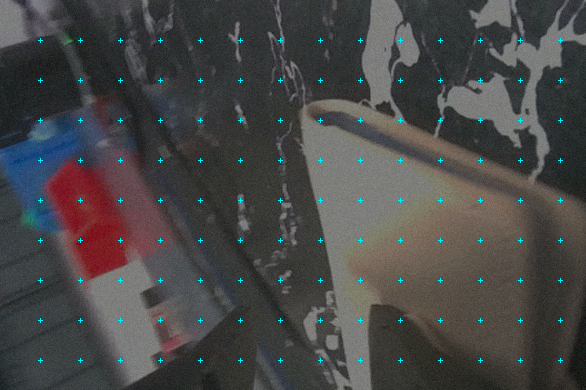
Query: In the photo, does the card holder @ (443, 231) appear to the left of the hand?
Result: no
